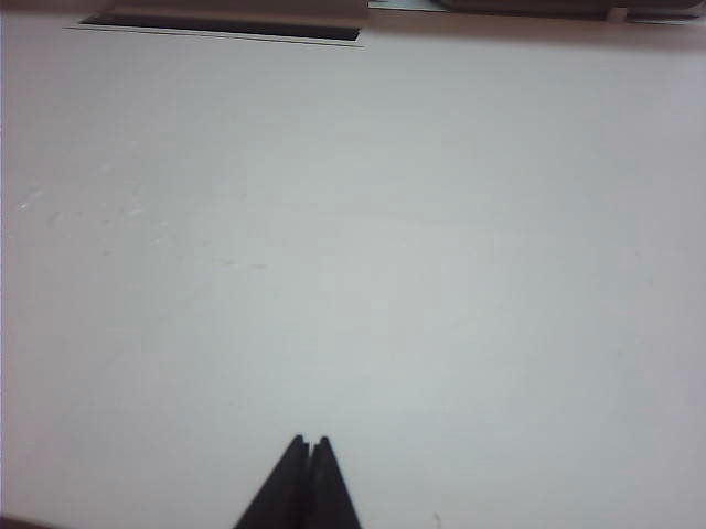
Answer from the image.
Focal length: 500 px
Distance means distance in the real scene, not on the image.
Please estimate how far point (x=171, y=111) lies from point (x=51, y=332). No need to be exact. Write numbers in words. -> eleven inches
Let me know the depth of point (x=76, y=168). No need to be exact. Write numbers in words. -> fifteen inches
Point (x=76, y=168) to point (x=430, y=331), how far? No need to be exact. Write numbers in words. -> twelve inches
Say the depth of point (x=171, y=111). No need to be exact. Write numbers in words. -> eighteen inches
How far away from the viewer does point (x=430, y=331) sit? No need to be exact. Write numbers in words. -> ten inches
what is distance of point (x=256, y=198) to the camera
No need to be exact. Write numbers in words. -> fourteen inches
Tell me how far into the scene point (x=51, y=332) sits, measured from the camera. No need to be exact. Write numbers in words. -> ten inches
